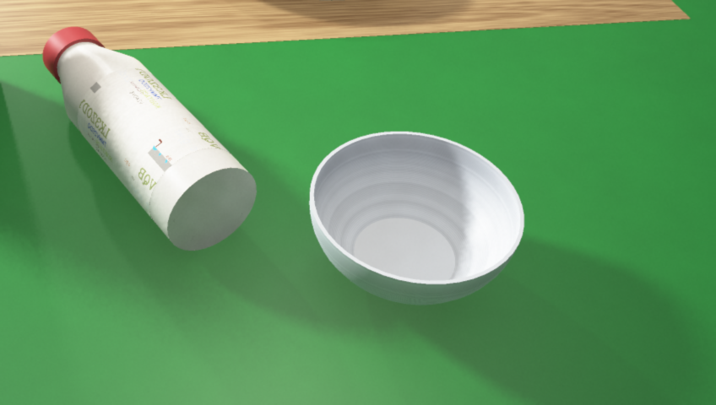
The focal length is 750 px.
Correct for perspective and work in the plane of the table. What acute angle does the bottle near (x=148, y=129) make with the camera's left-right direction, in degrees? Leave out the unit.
50
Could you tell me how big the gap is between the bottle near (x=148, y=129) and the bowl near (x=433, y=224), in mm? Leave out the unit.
27
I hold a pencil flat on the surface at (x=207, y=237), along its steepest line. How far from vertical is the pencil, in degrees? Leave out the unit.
0
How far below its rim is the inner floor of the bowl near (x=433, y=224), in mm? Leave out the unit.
35
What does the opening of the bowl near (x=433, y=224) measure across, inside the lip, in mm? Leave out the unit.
89
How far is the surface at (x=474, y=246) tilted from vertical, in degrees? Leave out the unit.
46
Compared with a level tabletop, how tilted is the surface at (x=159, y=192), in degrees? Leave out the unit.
59
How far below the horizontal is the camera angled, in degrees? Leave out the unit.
44
